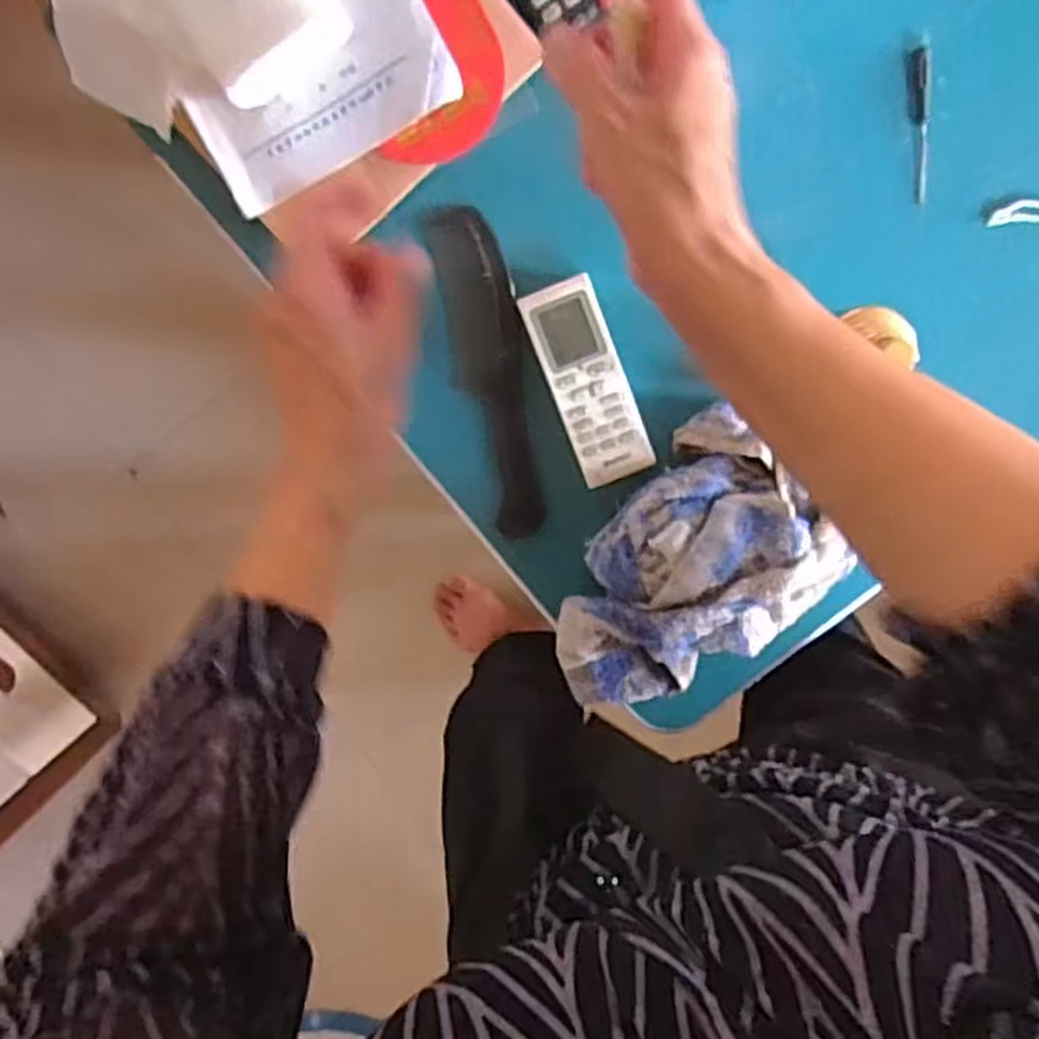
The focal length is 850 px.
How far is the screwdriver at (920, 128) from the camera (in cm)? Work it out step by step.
Edge pixels: (917, 41), (917, 205)
Real size across the line of sight ≈ 9.6 cm
Size in the image = 205 - 41 = 164 px
Depth = focal length · real size / size in the image = 850 · 9.6 / 164 = 49.8 cm
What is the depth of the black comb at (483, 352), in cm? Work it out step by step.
Edge pixels: (454, 204), (531, 535)
Real size across the line of sight ≈ 21.3 cm
Size in the image = √((531 - 454)² + (535 - 204)²) = 340 px
Depth = focal length · real size / size in the image = 850 · 21.3 / 340 = 53.2 cm
